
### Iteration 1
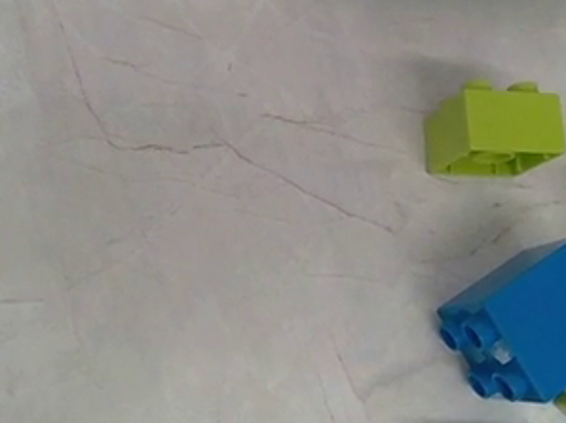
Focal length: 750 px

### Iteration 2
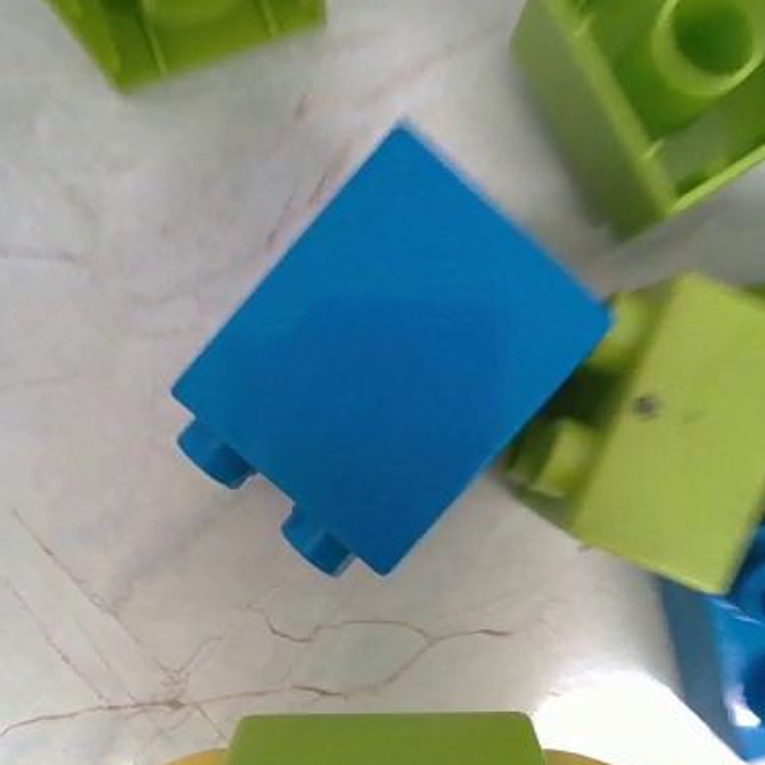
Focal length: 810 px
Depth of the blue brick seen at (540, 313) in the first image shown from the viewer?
Seen from the camera, the blue brick seen at (540, 313) in the first image shown lies at a depth of 20.6 cm.
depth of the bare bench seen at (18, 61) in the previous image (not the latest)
As far as I can tell, the bare bench seen at (18, 61) in the previous image (not the latest) is 22.7 cm from the camera.
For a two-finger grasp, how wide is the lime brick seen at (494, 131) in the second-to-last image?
Measured across, the lime brick seen at (494, 131) in the second-to-last image comes to 4.3 cm.
